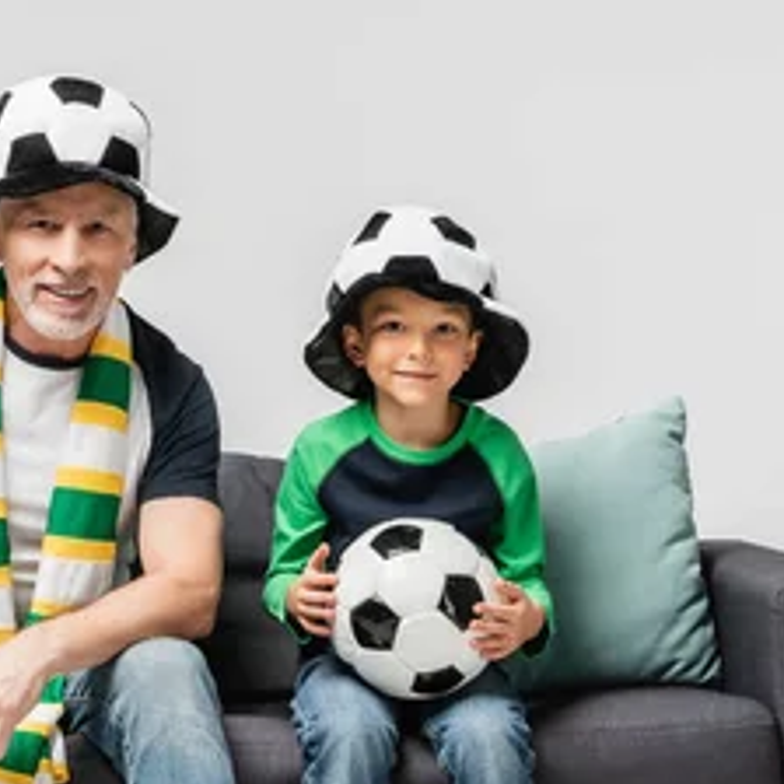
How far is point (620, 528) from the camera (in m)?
4.102
